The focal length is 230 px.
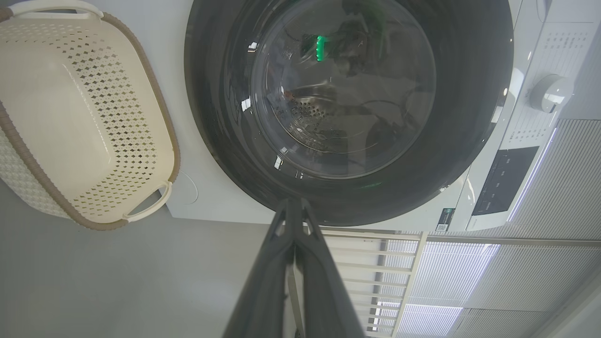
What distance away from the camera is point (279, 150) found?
1.362 ft

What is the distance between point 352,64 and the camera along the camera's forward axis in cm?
35.1

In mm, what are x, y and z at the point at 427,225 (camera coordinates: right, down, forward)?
(261, 125, 463)

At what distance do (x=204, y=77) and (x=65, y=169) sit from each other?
0.912 feet

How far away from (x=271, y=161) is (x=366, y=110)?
18.4 centimetres

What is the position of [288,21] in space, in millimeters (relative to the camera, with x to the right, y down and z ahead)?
(-17, -209, 333)

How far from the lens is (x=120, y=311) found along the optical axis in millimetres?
428

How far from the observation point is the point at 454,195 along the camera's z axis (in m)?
0.426

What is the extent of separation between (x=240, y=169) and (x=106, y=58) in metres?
0.279

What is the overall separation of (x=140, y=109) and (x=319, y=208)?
0.369 meters

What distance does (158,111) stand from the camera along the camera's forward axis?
0.408 metres

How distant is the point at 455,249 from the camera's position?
0.667 metres

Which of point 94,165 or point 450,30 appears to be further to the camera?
point 94,165

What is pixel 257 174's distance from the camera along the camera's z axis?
40.6 cm

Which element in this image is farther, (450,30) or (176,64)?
(176,64)

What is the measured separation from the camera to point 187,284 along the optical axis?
63.5cm

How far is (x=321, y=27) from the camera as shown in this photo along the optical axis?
335 millimetres

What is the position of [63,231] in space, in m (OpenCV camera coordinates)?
(-0.370, 0.106, 0.343)

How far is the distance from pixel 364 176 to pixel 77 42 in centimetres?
48.7

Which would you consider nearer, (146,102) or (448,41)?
(448,41)

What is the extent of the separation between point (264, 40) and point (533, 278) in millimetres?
999
